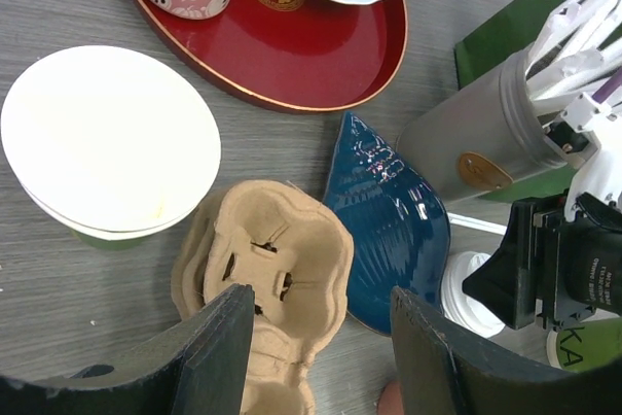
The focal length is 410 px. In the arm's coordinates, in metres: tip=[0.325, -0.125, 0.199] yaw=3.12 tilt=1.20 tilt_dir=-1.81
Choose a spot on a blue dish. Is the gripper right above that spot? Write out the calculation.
Blue dish: pixel (394, 216)
Going straight down, the gripper lands at: (204, 326)
Gap right in the image ≈ 0.167 m
Gap up in the image ≈ 0.109 m
Image right, in the arm's axes = (cos(yaw), sin(yaw)) = (cos(3.12), sin(3.12)) = (-1.000, 0.022)
Image up, in the arm's axes = (-sin(yaw), cos(yaw)) = (-0.022, -1.000)
Move = gap right × image right + gap up × image up = 0.167 × (-1.000, 0.022) + 0.109 × (-0.022, -1.000) = (-0.169, -0.105) m
Goal = tip + move = (0.325, -0.125) + (-0.169, -0.105) = (0.156, -0.230) m
Length of the move = √((-0.169)² + (-0.105)²) = 0.199 m
Lined up (within 0.02 m)? 0.199 ≥ 0.02, so no
